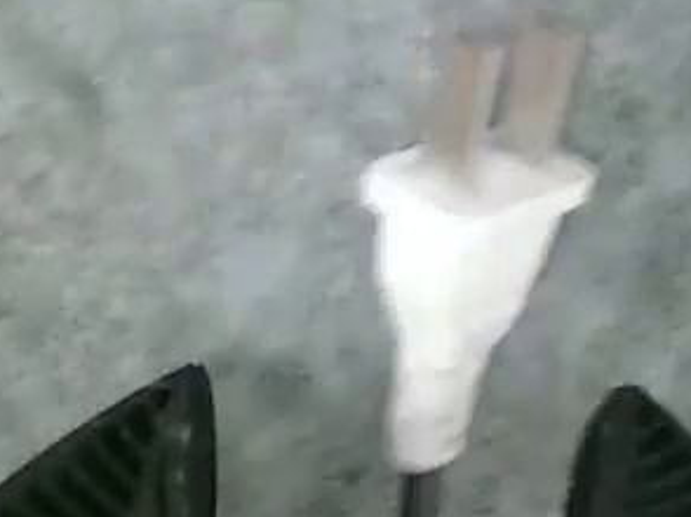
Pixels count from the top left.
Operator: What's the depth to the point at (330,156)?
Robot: It's about 11.9 cm away.
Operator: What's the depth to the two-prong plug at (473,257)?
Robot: It's about 11.4 cm away.
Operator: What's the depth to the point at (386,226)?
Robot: It's about 11.7 cm away.
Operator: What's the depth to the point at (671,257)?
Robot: It's about 13.4 cm away.
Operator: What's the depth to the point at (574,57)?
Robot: It's about 12.0 cm away.
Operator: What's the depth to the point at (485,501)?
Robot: It's about 14.6 cm away.
